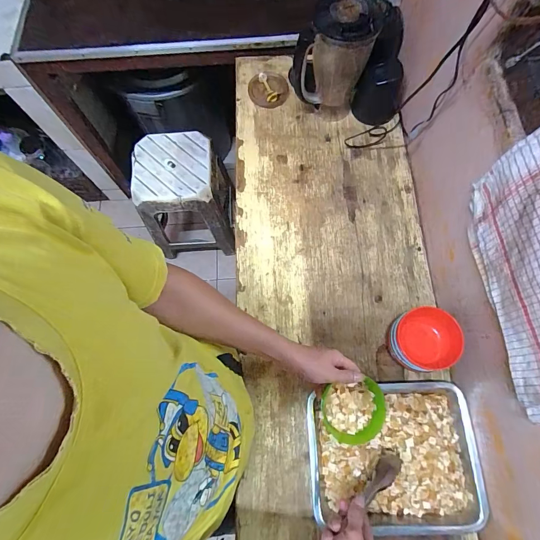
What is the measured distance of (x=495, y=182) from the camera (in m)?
0.519

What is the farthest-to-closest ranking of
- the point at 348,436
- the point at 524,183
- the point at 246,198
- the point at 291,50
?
the point at 291,50
the point at 246,198
the point at 348,436
the point at 524,183

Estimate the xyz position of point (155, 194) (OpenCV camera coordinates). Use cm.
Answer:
(-40.6, -26.7, 119.9)

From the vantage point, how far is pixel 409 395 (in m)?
0.660

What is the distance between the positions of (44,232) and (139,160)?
3.666 ft

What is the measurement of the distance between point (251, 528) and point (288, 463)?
0.127 metres

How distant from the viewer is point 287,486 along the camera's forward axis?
64.7 cm

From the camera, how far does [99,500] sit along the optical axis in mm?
230

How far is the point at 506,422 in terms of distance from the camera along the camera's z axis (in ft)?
1.738

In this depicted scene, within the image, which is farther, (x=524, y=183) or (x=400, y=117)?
(x=400, y=117)

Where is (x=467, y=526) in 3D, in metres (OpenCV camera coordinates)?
(0.341, 0.443, 0.582)

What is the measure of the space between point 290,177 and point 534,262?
0.563 m

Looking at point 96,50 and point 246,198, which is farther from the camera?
point 96,50

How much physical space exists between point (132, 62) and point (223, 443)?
1.136 meters

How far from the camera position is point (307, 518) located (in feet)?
2.065

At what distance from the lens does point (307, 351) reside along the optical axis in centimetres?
55.6

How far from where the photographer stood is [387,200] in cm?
83.5

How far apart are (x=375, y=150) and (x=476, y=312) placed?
0.487 metres

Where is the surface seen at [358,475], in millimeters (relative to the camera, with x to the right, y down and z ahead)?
(164, 378, 622)

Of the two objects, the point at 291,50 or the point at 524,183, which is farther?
the point at 291,50

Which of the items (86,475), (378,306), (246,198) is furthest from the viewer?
(246,198)

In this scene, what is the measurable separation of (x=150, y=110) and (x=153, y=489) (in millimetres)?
1358

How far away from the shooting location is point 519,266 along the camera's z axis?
1.547ft
